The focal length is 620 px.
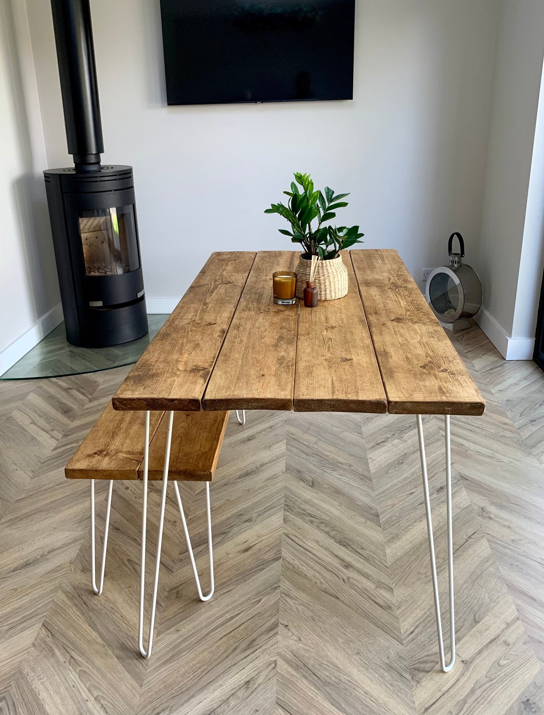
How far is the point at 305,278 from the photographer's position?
2.08 metres

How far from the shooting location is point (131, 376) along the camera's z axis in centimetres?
151

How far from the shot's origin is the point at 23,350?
3.61 metres

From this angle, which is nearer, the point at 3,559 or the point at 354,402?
the point at 354,402

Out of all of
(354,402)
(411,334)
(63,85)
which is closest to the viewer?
(354,402)

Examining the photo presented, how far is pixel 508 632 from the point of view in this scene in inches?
65.3

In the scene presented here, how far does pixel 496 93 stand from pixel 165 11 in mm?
2007

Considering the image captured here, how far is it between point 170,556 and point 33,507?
0.60 metres

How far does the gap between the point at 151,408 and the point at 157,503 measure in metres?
0.96

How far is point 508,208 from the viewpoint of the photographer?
11.3 feet

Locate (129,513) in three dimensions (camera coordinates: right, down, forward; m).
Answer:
(-0.51, 0.56, 2.21)

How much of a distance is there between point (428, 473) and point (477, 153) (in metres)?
2.37

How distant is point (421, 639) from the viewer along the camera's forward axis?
1.64 m

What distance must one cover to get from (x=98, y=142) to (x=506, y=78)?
231cm

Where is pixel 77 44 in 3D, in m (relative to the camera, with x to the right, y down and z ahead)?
(-1.02, -1.63, 3.22)

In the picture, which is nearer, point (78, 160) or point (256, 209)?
point (78, 160)

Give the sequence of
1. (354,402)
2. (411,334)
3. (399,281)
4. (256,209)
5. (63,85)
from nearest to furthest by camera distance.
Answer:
(354,402) < (411,334) < (399,281) < (63,85) < (256,209)

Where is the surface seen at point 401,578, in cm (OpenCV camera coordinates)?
(39, 66, 186)

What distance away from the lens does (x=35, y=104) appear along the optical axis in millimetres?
3824

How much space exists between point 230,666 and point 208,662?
6 cm

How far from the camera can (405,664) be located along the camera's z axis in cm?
157

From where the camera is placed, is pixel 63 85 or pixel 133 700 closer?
pixel 133 700

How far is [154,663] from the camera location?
1602mm
